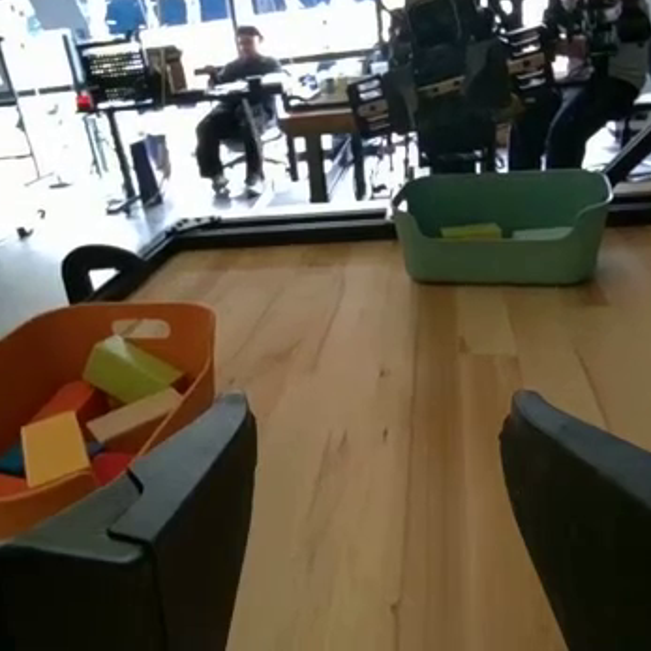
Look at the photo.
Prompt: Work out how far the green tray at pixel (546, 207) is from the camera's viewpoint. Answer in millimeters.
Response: 544

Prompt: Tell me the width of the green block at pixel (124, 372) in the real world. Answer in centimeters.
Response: 3.6

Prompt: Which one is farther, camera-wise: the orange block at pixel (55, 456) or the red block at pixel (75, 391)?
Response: red block

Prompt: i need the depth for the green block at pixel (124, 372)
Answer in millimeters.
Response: 396

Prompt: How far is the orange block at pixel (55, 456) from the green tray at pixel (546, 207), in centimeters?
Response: 44.7

